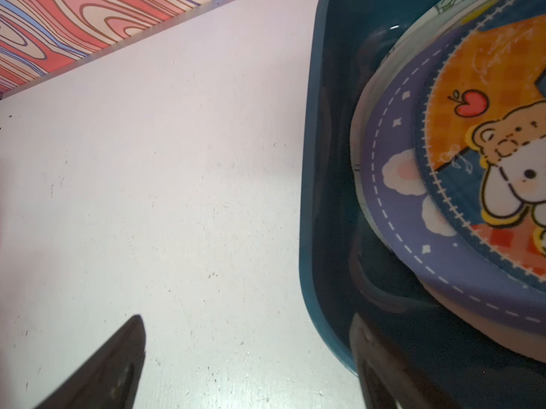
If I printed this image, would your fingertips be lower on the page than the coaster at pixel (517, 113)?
Yes.
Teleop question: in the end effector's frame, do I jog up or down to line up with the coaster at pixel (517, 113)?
Up.
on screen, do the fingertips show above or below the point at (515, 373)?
Above.
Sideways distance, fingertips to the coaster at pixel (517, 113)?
Right by 5.8 inches.
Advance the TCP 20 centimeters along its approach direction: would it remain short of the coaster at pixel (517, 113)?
No.
